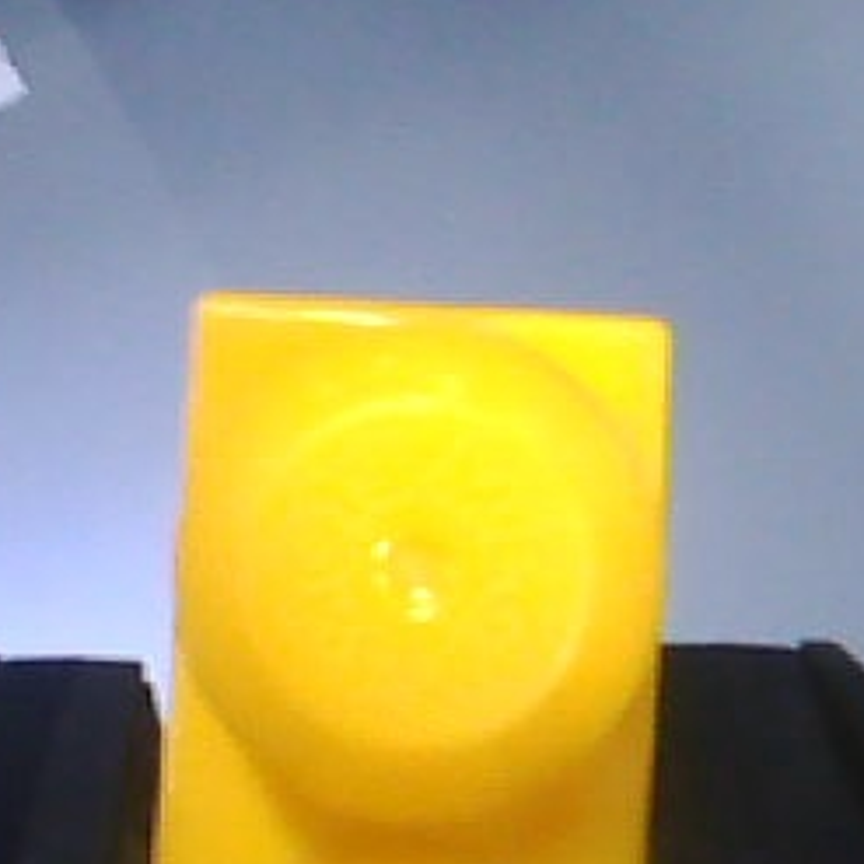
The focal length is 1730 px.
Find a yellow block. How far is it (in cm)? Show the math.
Pixel: (418, 550)
Endpoints: (165, 752), (651, 777)
Span in pixels = √((651 − 165)² + (777 − 752)²) = 487 px
Physical span ≈ 3.2 cm
Distance from the camera = focal length × physical span ÷ span in pixels = 1730 × 3.2 ÷ 487 = 11.4 cm
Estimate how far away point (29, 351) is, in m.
1.12
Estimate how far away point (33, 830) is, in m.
0.11
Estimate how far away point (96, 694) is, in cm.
11.9
